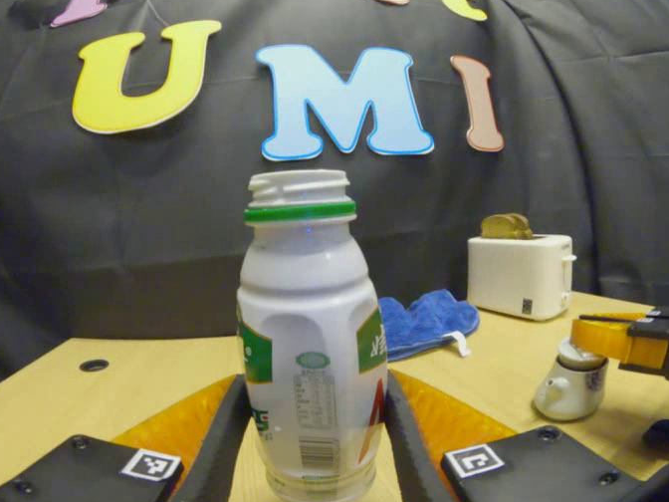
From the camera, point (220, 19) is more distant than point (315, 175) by 45 cm.
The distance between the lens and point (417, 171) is 67 cm.
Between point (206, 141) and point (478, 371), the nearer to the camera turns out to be point (478, 371).
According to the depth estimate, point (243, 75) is 57 cm from the camera.
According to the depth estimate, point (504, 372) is 37 cm from the camera.
